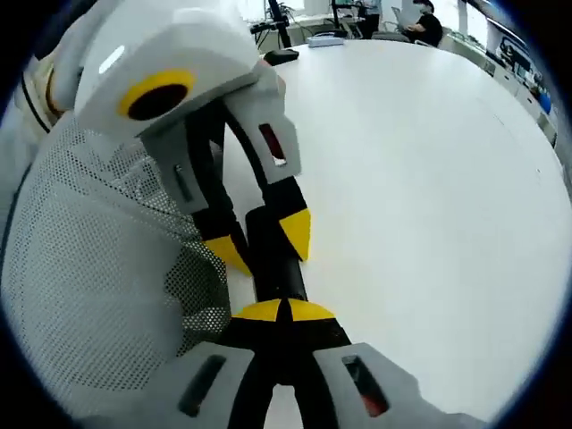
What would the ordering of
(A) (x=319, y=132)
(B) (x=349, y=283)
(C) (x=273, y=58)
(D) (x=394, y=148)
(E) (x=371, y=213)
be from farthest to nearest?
(C) (x=273, y=58) > (A) (x=319, y=132) > (D) (x=394, y=148) > (E) (x=371, y=213) > (B) (x=349, y=283)

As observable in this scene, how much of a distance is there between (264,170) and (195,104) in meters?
0.056

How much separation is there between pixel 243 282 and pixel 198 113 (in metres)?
0.138

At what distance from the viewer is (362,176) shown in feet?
0.578

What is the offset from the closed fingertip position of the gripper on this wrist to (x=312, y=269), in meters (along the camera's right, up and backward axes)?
(0.012, 0.010, -0.022)

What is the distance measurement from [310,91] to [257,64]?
25.0cm

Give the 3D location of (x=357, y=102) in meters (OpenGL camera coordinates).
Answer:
(0.112, 0.171, -0.235)

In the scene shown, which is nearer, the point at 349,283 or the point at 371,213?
the point at 349,283

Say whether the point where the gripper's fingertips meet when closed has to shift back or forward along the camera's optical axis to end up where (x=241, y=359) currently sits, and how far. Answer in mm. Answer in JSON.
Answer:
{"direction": "back", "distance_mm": 77}

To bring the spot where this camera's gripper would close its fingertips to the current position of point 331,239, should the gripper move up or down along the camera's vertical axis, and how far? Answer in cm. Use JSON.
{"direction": "up", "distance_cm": 3.3}

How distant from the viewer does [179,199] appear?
112 mm

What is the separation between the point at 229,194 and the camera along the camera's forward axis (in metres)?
0.209

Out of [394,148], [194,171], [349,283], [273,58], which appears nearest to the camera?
[194,171]

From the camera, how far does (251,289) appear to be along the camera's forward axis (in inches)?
5.96

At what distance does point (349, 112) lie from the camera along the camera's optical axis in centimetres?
22.6

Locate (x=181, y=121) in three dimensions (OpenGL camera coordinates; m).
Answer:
(-0.060, 0.054, -0.089)

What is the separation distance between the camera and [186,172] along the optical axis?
10.4cm

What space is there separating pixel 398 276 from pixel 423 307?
0.125 feet

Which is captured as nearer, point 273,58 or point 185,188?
point 185,188

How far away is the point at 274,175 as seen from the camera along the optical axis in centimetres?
11.0

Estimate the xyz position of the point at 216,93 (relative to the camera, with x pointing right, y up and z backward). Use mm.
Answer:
(-35, 63, -78)

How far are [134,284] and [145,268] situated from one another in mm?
24

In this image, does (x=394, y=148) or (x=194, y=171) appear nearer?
(x=194, y=171)

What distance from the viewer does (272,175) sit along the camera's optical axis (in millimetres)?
109

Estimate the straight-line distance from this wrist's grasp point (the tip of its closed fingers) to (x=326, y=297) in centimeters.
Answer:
2.6

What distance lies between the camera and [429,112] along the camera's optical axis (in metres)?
0.196

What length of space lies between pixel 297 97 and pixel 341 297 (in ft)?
0.974
